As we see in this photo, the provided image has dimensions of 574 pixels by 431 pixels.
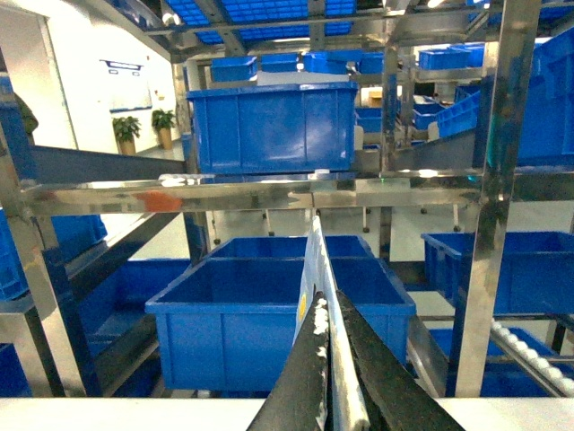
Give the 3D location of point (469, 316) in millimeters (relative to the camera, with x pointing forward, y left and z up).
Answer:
(505, -246, -133)

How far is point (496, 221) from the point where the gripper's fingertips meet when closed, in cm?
43.1

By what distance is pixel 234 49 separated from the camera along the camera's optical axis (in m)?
1.02

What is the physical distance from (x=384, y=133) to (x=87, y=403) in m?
0.99

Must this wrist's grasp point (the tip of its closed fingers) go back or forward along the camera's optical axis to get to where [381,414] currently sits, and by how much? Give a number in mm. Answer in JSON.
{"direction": "back", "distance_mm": 37}

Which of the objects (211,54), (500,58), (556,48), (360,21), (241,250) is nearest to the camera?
(500,58)

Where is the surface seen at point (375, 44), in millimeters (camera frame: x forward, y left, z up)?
(1016, -227, 504)

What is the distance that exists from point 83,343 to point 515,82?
0.73 metres

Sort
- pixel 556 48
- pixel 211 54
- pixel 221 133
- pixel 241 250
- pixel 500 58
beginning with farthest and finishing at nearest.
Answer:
pixel 241 250
pixel 211 54
pixel 221 133
pixel 556 48
pixel 500 58

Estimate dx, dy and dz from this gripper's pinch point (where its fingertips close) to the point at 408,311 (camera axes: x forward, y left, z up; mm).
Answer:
(498, -180, -126)

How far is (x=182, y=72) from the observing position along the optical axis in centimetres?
109.1

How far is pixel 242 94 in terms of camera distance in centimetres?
72.3

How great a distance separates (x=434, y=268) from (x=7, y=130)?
1.11 metres

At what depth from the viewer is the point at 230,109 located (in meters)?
0.74

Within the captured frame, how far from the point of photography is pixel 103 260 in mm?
772

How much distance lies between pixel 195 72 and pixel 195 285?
0.69 metres

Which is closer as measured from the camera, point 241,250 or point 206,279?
point 206,279

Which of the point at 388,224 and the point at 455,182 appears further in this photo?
the point at 388,224

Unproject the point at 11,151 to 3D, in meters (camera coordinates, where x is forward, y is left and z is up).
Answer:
(0.477, 0.379, 0.094)

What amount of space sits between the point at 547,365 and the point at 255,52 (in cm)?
104.3

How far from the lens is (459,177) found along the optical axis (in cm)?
44.4

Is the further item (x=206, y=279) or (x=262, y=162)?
(x=206, y=279)

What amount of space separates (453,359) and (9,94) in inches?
29.00

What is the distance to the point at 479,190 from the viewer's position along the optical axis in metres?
0.45

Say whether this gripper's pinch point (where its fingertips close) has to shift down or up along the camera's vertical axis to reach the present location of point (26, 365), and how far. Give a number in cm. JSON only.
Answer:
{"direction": "down", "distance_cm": 22.0}

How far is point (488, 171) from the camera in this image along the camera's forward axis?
434 millimetres

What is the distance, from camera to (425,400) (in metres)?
0.06
